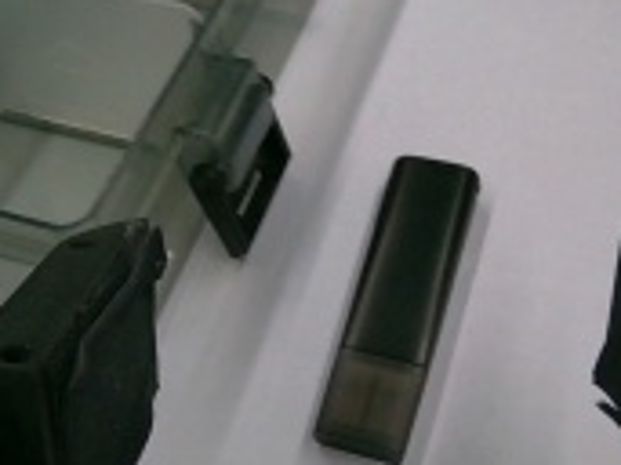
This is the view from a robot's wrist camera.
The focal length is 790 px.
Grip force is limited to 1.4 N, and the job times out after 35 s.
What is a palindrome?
A palindrome is a word or phrase that reads the same forwards and backwards.

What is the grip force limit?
1.4 N

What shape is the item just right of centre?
A long, narrow rectangle

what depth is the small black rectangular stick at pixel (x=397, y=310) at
14.3 cm

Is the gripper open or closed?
The gripper is open.

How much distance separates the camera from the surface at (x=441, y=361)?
14.5 cm

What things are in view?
There is a black stick with a see-through end, part of a clear plastic case with a latch, and dark gripper fingers on a white surface.

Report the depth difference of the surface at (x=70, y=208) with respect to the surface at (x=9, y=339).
9.9 cm

